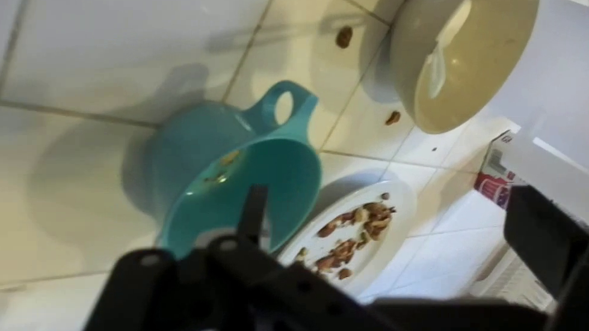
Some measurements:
Report the depth value at the surface at [321, 305]. In inches, please. Number only. 3.4
What distance is there between the surface at [86, 253] and the surface at [321, 305]? In inches, please. Number only. 9.2
In this picture, how far from the camera is the surface at [315, 100]? In inches, please. Number only. 8.6
Given the surface at [3, 255] and the surface at [450, 265], return the one closer to the camera. surface at [3, 255]
If I'm looking through this camera, how far away is the surface at [412, 202]? In inches, please. Number only. 18.6
Compare the depth of the surface at [530, 299] and the surface at [86, 253]. Which is farther? surface at [530, 299]
